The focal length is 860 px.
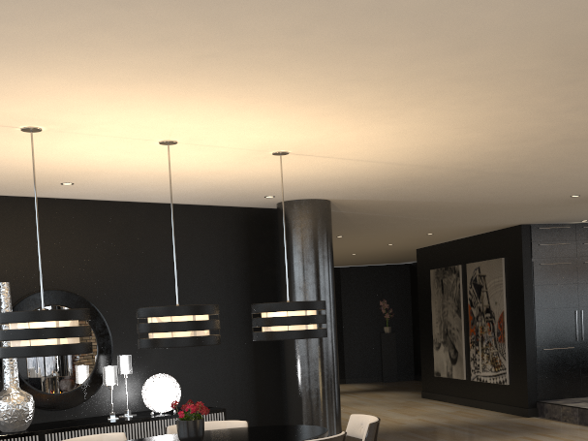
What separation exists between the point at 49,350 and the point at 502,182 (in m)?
4.90

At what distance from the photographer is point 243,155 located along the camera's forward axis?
20.5 feet

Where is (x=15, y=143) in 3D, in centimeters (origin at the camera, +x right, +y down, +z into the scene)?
(-174, -47, 550)

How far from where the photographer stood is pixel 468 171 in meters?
7.42

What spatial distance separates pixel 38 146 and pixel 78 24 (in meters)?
2.28

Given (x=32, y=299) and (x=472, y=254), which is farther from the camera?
(x=472, y=254)

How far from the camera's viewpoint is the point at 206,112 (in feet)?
16.3

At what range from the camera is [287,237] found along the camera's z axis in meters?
8.61

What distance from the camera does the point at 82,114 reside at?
487 cm

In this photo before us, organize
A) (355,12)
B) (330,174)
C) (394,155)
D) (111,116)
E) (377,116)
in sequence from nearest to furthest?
(355,12) → (111,116) → (377,116) → (394,155) → (330,174)

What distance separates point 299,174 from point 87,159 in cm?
183

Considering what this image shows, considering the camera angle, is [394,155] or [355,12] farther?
[394,155]

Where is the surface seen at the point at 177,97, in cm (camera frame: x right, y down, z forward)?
(-60, -63, 462)

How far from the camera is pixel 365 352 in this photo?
65.0 ft

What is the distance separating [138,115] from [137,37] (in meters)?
1.32

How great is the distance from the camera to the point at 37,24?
3.47m

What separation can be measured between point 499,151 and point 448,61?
2517mm

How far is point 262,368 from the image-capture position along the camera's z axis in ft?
28.8

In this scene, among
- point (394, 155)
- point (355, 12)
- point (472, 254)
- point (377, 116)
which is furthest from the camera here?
point (472, 254)

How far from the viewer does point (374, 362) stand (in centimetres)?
1977

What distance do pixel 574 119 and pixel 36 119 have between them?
331 centimetres

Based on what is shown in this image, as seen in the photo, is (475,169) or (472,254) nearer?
(475,169)

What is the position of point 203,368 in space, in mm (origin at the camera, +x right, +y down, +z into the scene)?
(-895, 1457, 8366)
